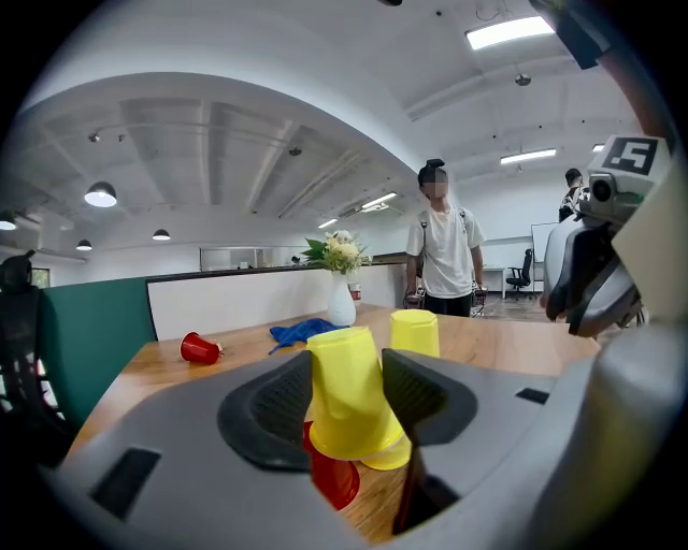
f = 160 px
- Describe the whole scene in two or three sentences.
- A gripper with dark fingers holds a yellow cup above a table, with more yellow and red cups, a blue cloth and a vase of flowers nearby. Behind the table, a person in a white T-shirt and dark bottoms stands in a large white room, and another person is further back on the right. Lights hang from or are mounted on the ceiling.
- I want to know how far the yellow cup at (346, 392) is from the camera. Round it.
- 9 centimetres
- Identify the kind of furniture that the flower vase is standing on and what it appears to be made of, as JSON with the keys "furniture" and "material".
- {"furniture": "table", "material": "wood"}
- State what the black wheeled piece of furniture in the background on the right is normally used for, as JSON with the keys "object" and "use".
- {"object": "office chair", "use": "sitting at a desk"}
